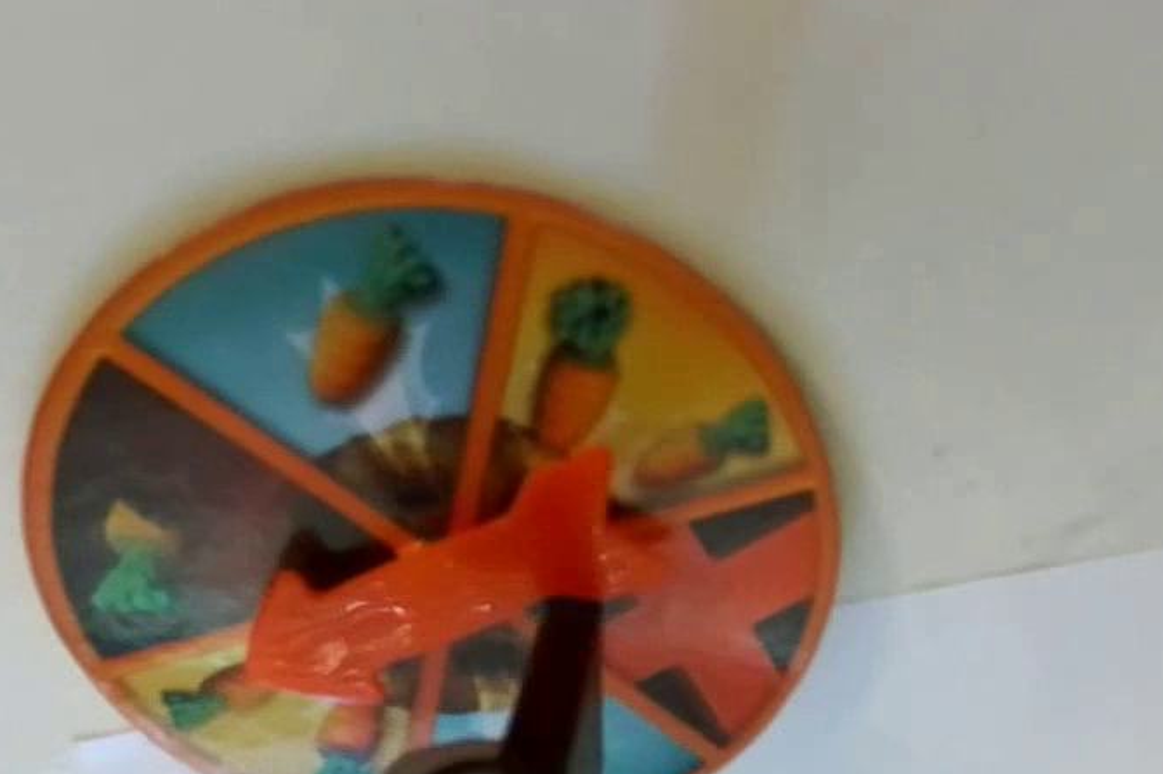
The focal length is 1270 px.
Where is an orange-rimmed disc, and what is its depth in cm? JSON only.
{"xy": [407, 337], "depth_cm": 14.1}
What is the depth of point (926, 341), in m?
0.15
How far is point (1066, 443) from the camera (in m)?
0.16
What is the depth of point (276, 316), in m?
0.14
